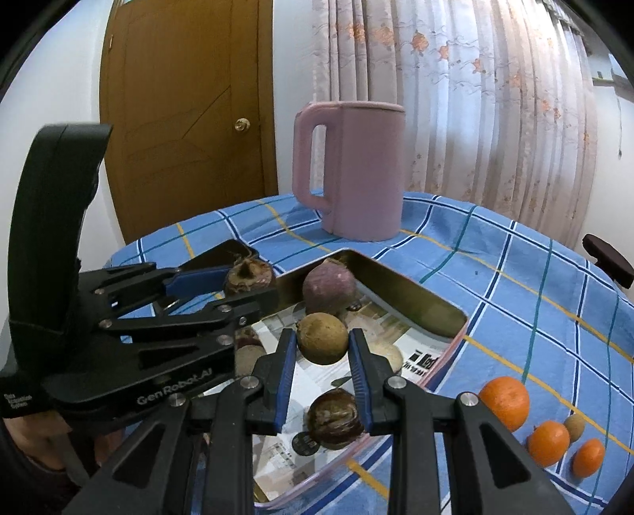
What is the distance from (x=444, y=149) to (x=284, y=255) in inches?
40.06

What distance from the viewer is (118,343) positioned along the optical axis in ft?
0.218

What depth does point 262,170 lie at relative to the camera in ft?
3.153

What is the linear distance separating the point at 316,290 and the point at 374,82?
93.8 centimetres

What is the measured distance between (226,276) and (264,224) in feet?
0.787

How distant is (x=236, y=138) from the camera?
0.856m

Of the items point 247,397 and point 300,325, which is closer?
point 247,397

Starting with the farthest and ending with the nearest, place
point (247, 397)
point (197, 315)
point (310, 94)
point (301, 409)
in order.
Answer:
point (310, 94) > point (301, 409) > point (197, 315) > point (247, 397)

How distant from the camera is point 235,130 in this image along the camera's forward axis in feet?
2.737

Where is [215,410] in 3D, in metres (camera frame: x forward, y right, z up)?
(0.061, -0.032, -0.042)

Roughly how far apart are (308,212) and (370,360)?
0.380 meters

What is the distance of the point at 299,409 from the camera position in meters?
0.156

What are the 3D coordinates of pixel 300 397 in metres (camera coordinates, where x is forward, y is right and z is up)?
(0.165, -0.014, -0.093)

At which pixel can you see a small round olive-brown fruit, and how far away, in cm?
[321, 344], 10.8 cm

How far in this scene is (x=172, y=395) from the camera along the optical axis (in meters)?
0.065

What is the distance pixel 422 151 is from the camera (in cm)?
87.3

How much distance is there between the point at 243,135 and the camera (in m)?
0.856

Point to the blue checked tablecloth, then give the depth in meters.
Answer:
(515, 277), 0.271 meters

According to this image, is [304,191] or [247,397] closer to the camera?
[247,397]
